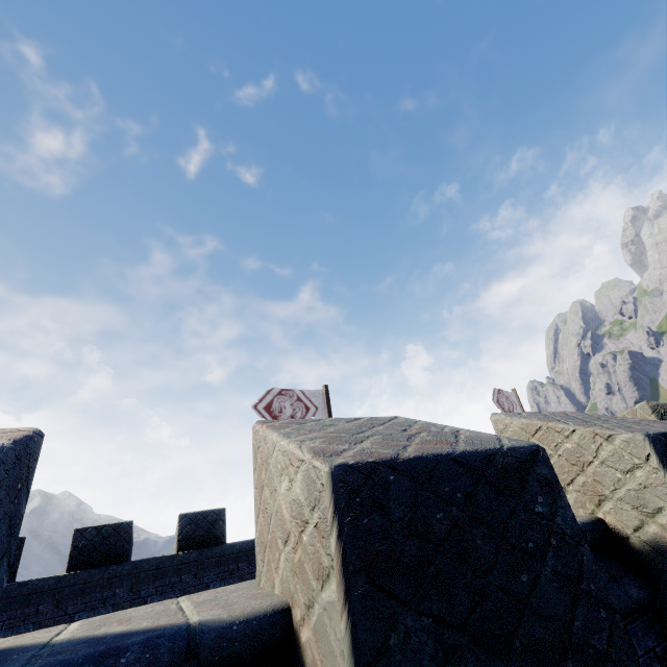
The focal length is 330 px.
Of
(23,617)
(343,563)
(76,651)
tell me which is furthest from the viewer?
(23,617)

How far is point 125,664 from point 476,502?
147cm

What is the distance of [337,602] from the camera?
1.12 metres

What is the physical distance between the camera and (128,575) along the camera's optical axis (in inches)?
335

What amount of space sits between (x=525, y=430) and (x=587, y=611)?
1.88 metres

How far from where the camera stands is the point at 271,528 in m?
1.82

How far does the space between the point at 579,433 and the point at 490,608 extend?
206 centimetres

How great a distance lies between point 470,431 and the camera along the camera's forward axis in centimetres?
221

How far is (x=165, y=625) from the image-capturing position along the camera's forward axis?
1.40 m

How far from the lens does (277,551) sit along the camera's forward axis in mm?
1696

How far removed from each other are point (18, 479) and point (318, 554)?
151 centimetres

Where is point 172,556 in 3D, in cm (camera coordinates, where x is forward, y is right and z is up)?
(905, -437, -604)

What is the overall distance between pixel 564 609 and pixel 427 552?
70 cm

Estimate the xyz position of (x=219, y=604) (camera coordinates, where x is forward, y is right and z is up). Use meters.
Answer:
(1.63, -0.56, -1.33)

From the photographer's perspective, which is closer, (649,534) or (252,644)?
(252,644)

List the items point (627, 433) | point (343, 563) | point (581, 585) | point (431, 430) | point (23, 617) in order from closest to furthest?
point (343, 563), point (581, 585), point (431, 430), point (627, 433), point (23, 617)

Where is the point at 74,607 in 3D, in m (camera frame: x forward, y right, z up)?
(7.88, -6.12, -6.46)

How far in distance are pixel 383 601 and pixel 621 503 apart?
2.39 metres

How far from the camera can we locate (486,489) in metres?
1.54

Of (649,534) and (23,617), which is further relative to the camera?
(23,617)

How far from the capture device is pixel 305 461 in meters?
1.48

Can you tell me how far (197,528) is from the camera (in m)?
9.80

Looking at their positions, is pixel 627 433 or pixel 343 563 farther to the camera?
pixel 627 433
